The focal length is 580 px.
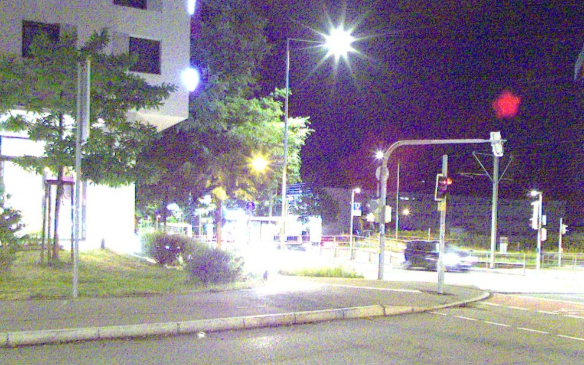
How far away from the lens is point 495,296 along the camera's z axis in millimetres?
13978

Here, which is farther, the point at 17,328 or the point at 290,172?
the point at 290,172

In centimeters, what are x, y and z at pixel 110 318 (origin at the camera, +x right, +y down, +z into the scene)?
(-246, 176, 762)

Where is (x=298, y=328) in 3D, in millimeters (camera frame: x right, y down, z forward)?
(84, 2022, 8274)

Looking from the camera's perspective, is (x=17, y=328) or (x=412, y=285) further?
(x=412, y=285)

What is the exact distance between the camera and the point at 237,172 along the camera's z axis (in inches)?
1218

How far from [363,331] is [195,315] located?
242 centimetres

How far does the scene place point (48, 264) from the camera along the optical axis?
43.5 ft

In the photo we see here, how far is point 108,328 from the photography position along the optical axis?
23.7 feet

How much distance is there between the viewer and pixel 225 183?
36.5 metres

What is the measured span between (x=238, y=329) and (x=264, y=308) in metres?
1.11

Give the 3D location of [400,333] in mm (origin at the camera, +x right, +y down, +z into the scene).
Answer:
(1516, 2058, 8183)

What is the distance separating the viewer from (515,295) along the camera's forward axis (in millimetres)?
14288

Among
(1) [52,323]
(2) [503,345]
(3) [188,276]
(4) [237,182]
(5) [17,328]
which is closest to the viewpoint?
(5) [17,328]

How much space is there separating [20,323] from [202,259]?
18.0 feet

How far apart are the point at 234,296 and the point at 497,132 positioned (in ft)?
62.9

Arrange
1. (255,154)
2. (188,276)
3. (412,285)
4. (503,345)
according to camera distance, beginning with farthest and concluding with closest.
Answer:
(255,154) → (412,285) → (188,276) → (503,345)

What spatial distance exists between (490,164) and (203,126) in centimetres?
1965

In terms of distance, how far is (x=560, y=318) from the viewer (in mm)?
10598

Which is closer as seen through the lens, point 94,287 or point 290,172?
point 94,287

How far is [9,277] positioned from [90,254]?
4868 millimetres

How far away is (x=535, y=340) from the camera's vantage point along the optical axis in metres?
8.05

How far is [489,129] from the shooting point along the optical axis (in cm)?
2621
